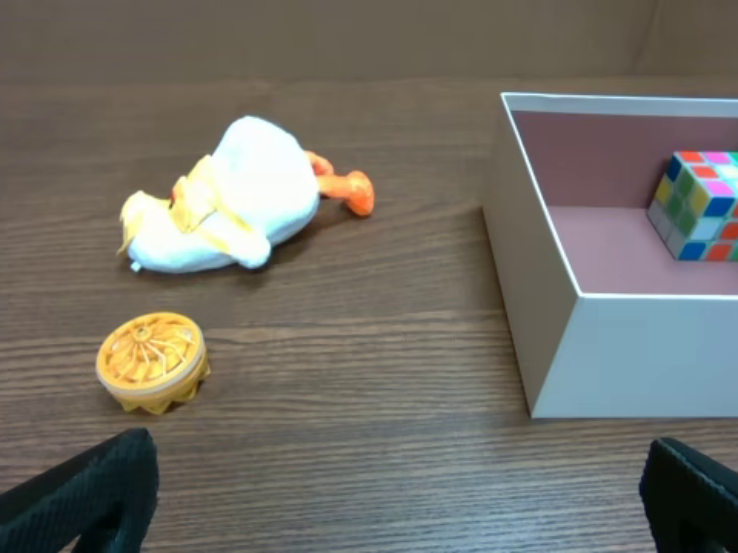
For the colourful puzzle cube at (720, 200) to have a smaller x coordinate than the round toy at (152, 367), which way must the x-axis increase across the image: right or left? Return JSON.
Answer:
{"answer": "left"}
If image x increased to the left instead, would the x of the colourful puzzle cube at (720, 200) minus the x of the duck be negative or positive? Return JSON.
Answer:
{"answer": "negative"}
